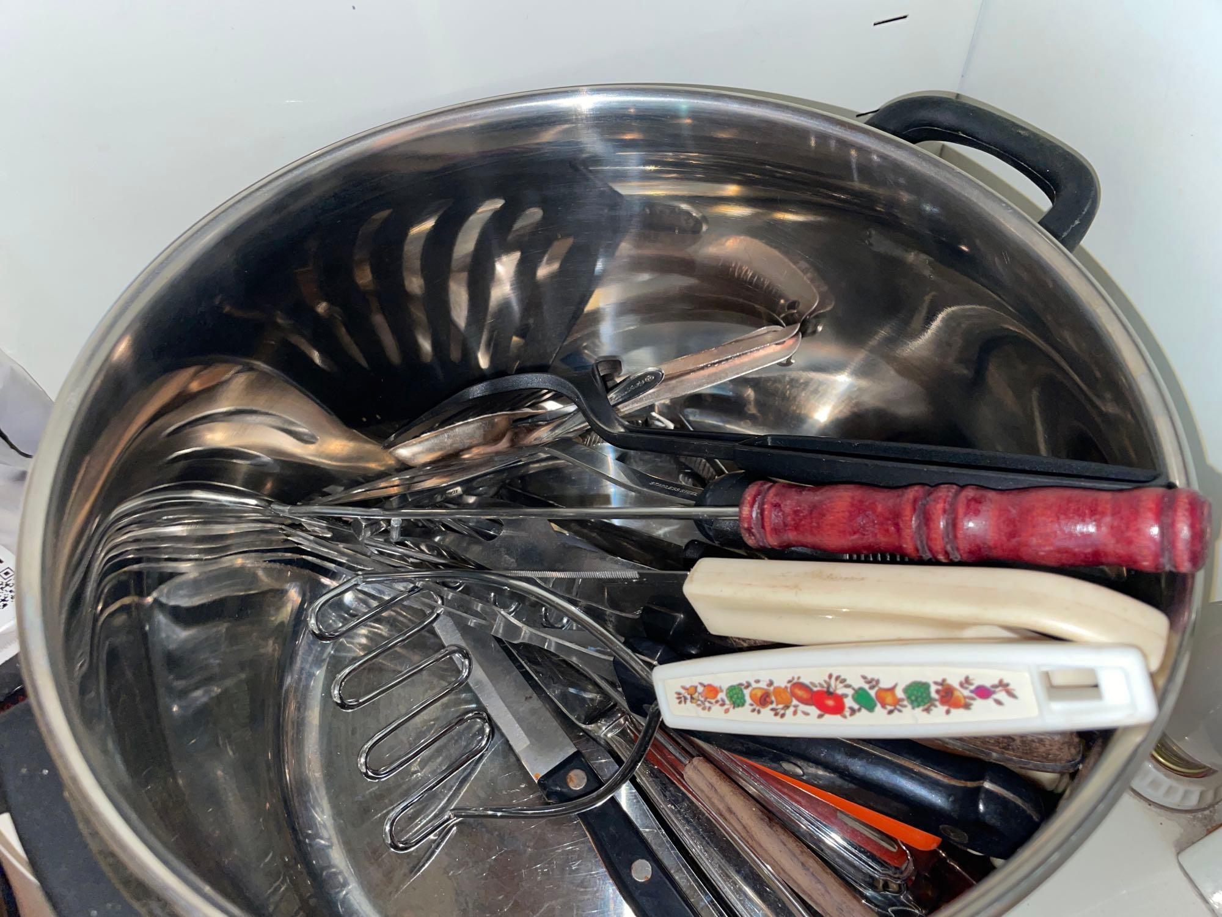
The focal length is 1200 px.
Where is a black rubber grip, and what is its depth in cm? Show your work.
Location: (1008, 149)
Endpoints: (896, 100), (1096, 205)
Size in the image = √((1096 − 896)² + (205 − 100)²) = 226 px
True size ≈ 7.4 cm
Distance from the camera = focal length × true size / size in the image = 1200 × 7.4 / 226 = 39.3 cm
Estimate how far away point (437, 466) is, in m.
0.50
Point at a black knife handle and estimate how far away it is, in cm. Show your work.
Location: (908, 786)
Endpoints: (695, 732), (1040, 820)
Size in the image = √((1040 − 695)² + (820 − 732)²) = 356 px
True size ≈ 10.2 cm
Distance from the camera = focal length × true size / size in the image = 1200 × 10.2 / 356 = 34.4 cm
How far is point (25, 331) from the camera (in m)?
0.47
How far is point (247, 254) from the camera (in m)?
0.41
